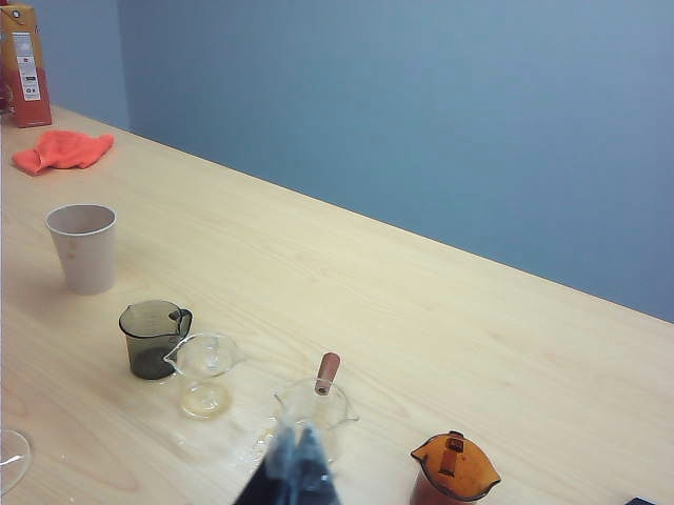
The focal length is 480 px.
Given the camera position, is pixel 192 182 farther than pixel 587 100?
No

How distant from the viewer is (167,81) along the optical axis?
6.677ft

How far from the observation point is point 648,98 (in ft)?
4.478

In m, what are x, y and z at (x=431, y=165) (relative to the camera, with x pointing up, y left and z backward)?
(0.306, -0.316, -1.716)

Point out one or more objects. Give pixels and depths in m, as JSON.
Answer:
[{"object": "carton", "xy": [23, 63], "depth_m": 0.954}]

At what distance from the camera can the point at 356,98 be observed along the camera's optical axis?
1707mm

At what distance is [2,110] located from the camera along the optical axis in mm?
1061

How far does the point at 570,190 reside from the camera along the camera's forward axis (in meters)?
1.565

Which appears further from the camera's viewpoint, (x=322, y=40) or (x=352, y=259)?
(x=322, y=40)

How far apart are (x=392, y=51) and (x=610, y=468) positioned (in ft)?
4.638

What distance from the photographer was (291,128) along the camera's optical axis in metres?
1.876

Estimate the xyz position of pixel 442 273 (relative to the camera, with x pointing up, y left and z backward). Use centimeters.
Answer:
(-3.4, -15.6, -74.7)

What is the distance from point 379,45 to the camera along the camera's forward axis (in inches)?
62.71

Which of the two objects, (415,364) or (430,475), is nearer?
(430,475)

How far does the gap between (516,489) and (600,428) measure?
0.144 metres

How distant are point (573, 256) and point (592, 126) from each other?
0.445 meters

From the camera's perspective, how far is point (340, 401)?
0.497 meters

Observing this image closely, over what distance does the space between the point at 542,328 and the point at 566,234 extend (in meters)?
1.099
